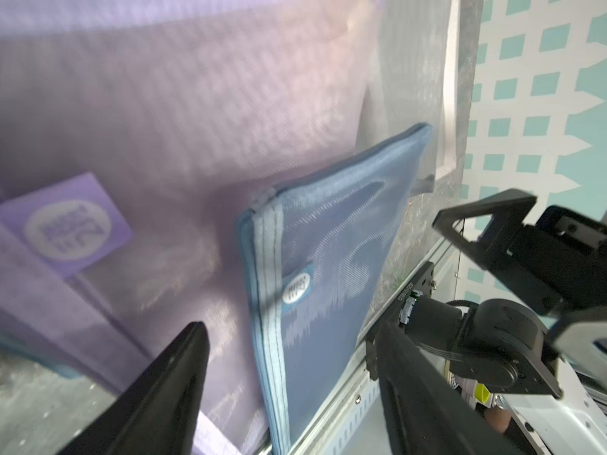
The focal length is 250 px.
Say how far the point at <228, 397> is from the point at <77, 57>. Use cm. approximately 16.2 cm
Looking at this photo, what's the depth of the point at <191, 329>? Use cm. approximately 8.5 cm
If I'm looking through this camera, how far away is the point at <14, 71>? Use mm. approximately 58 mm
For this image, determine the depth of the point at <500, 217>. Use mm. approximately 218 mm
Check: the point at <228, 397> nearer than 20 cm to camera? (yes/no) yes
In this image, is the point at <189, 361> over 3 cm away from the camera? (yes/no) yes
